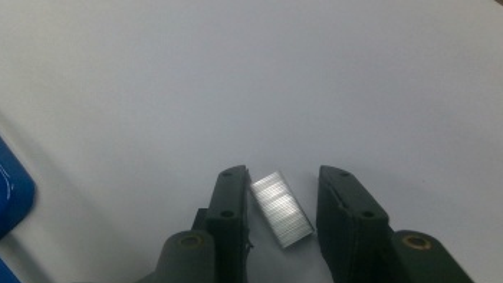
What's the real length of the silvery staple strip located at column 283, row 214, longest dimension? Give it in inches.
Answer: 0.9 inches
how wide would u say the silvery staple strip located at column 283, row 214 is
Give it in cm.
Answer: 1.1 centimeters
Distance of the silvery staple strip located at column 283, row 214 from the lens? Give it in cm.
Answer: 10.5 centimeters
